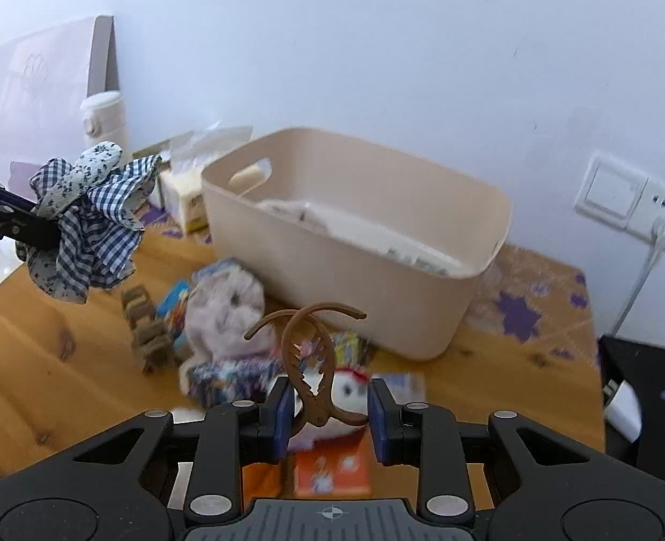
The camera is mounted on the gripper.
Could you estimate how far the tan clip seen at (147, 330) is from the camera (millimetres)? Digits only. 309
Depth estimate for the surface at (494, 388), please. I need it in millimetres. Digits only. 334
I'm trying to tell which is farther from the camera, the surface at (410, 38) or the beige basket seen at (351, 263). surface at (410, 38)
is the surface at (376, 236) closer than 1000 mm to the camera Yes
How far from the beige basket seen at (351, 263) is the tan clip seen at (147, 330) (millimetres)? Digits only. 180
